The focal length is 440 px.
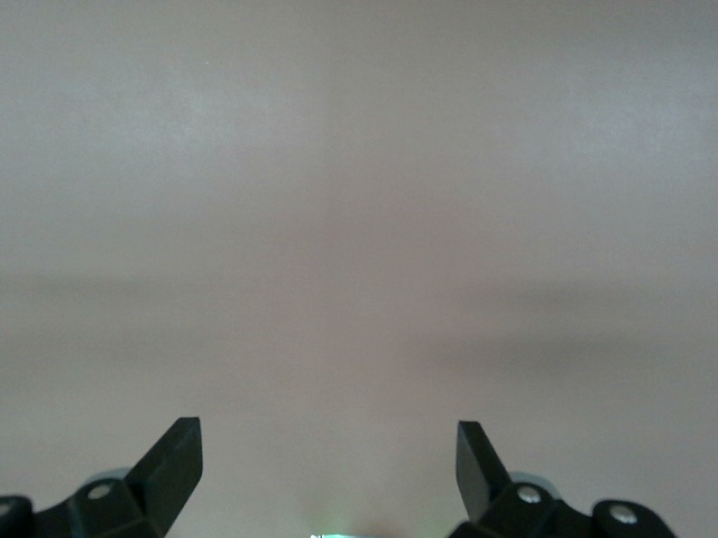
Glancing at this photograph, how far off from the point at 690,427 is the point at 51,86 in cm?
97.9

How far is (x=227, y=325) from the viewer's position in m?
0.602

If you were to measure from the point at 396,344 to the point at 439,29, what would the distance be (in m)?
0.403

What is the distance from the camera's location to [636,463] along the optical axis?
63.1 cm

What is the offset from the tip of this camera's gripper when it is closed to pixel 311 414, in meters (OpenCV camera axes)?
(-0.062, 0.148, 0.463)

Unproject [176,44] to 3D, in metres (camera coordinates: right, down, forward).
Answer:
(-0.227, -0.278, 0.527)

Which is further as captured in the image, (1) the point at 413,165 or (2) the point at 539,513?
(1) the point at 413,165

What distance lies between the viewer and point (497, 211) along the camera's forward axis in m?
0.560

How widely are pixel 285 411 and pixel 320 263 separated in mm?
225

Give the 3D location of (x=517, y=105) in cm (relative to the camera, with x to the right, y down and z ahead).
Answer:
(19.2, -20.4, 53.2)

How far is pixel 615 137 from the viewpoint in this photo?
53.7cm

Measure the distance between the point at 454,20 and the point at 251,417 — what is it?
1.940 ft

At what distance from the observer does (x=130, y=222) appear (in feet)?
1.885

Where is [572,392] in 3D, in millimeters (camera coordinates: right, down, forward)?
(298, 173, 611)

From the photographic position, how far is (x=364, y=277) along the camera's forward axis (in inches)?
22.96

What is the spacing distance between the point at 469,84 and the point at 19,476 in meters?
0.860

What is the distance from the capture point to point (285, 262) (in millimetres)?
581

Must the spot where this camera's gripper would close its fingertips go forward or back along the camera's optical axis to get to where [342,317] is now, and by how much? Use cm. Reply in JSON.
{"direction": "forward", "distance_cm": 43.2}

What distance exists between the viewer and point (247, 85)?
53.5cm

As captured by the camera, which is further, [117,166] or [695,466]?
[695,466]

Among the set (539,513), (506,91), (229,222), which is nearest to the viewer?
(539,513)

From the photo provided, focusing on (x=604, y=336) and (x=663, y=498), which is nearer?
(x=604, y=336)

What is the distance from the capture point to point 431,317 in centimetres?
59.3

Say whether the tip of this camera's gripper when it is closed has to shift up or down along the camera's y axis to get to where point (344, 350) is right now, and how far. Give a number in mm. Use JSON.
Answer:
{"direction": "down", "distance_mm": 51}

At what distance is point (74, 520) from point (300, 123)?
19.93 inches

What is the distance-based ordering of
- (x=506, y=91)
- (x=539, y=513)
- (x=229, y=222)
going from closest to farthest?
(x=539, y=513) → (x=506, y=91) → (x=229, y=222)

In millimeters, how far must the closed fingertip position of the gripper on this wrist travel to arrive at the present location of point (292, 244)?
431
